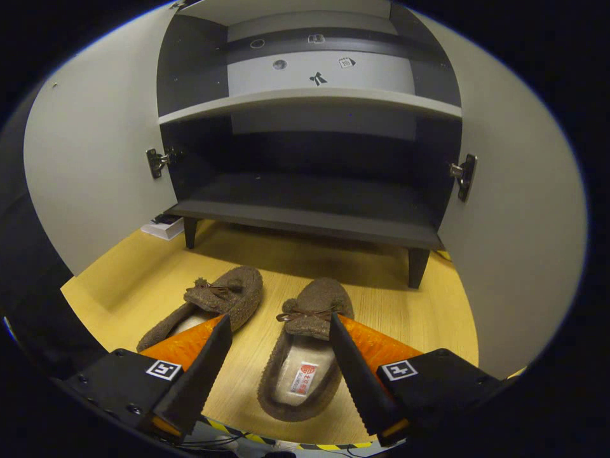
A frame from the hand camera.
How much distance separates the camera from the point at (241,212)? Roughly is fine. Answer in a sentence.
Relative to the camera, the point at (241,212) sits at a depth of 282 mm.

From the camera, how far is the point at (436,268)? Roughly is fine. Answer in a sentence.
The camera depth at the point at (436,268) is 324 mm.

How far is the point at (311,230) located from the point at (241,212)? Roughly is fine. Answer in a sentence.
The estimated distance from the point at (241,212) to the point at (311,230) is 106 mm.

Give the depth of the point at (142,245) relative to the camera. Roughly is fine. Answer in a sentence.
From where the picture was taken, the point at (142,245) is about 375 mm away.

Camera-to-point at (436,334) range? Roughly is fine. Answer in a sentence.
Measured from the camera, the point at (436,334) is 205 mm away.

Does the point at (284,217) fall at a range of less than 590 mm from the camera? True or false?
true

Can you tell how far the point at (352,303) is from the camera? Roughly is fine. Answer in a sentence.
In camera coordinates, the point at (352,303) has a depth of 271 mm.

